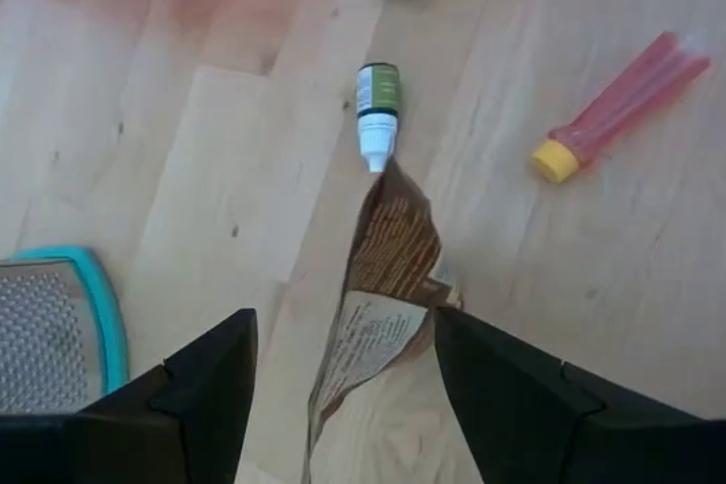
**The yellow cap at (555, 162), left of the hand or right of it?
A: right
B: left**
A

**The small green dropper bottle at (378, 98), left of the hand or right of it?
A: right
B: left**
A

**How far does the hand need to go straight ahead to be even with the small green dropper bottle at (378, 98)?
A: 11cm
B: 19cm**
A

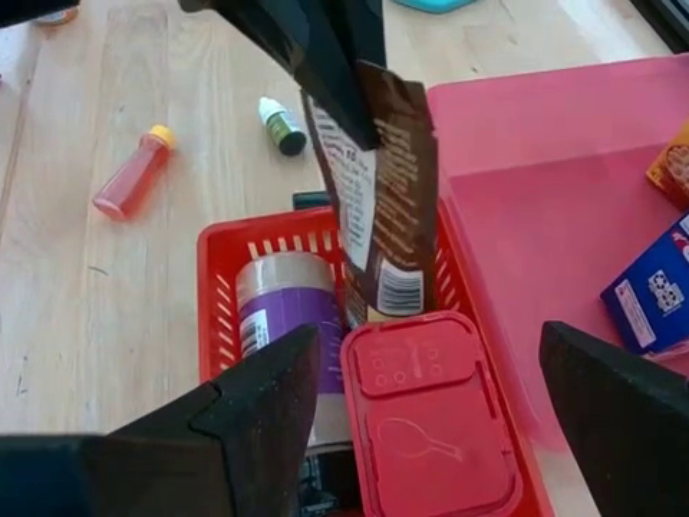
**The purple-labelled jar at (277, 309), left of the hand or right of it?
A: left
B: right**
A

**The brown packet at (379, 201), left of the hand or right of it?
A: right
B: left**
B

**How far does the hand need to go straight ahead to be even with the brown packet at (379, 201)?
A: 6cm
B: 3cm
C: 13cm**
A

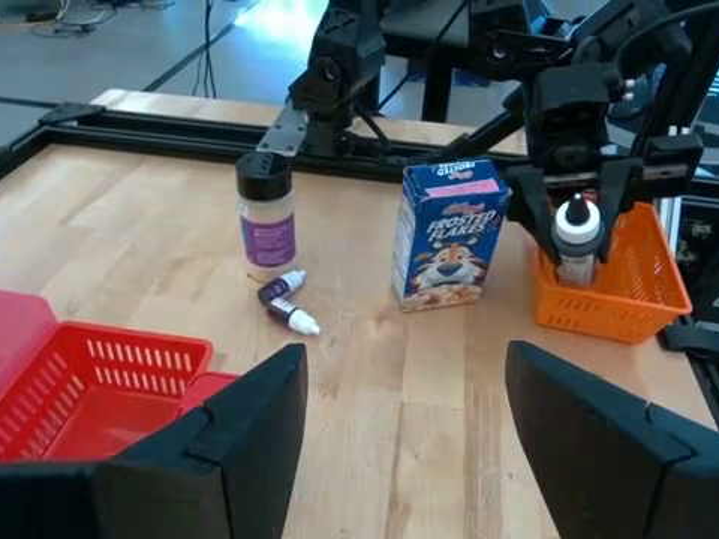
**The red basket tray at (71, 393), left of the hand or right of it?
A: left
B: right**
A

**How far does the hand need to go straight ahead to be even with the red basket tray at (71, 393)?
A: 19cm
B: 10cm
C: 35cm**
A

